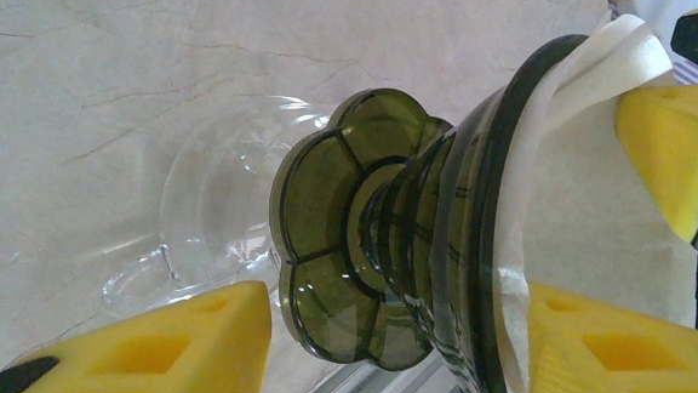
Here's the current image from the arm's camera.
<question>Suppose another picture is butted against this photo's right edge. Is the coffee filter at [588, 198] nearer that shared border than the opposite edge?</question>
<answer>Yes.</answer>
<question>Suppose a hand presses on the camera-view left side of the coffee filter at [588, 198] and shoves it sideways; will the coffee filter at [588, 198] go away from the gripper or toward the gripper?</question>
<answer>Away from the gripper.</answer>
